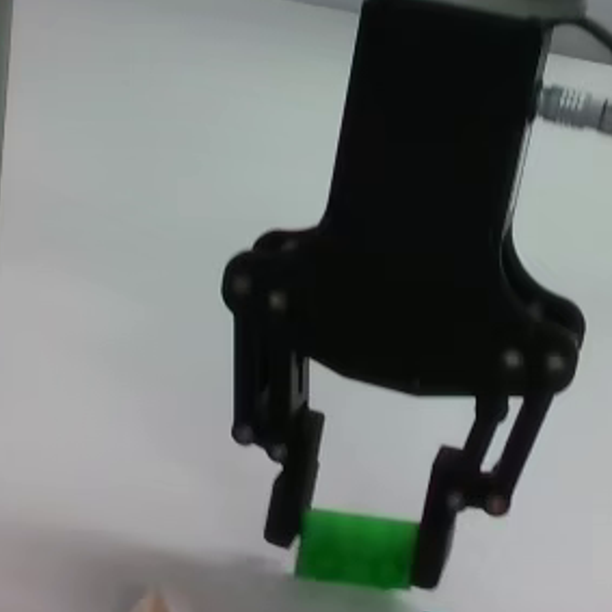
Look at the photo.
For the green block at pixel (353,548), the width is 1.7 cm.
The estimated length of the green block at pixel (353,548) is 2.9 cm.
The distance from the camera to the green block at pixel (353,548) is 34.2 cm.
